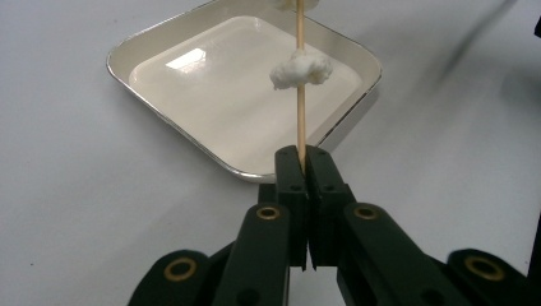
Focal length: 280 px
### What distance is the white square tray at 217,109 from the camera at? In cm, please.
18.4 centimetres

### What distance is the spot at 392,180 from the camera at? In cm, please.
16.8 centimetres

### What distance is the spot at 329,124 from the camera at? In cm, please.
18.7 centimetres

### What distance is the spot at 22,151 from the camera at? In cm, please.
15.3 centimetres

### What distance is the spot at 199,212 from the camera at? In cm, please.
14.4 centimetres

